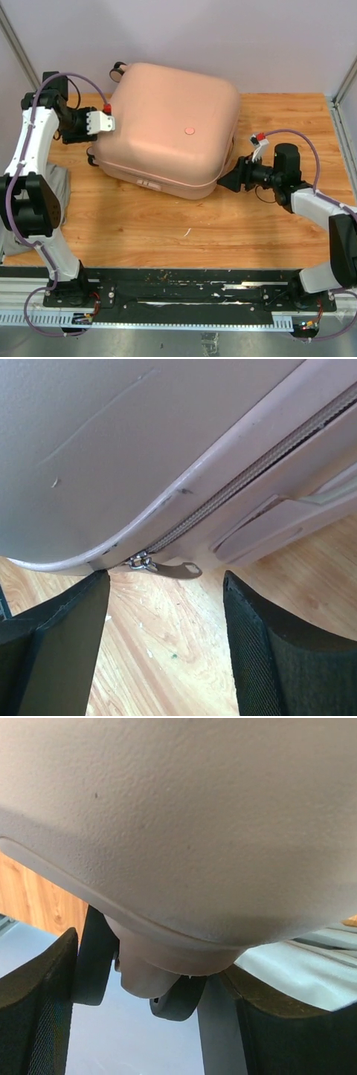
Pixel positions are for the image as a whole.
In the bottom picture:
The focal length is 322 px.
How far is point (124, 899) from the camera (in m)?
0.069
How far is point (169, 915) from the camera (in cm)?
6.9
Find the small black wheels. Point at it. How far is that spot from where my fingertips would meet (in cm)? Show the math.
Where the fingertips would meet: pixel (144, 940), depth ≈ 14.9 cm
Small black wheels: pixel (95, 956), depth ≈ 11.2 cm
Ahead = object depth - fingertip depth = 11.2 - 14.9 = -3.7 cm
Right of the fingertips ≈ -1.7 cm
Down from the fingertips ≈ 0.1 cm
Straight-line distance = √(ahead² + right² + down²) = √((-3.7)² + (-1.7)² + 0.1²) = 4.1 cm
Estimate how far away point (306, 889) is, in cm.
6.1
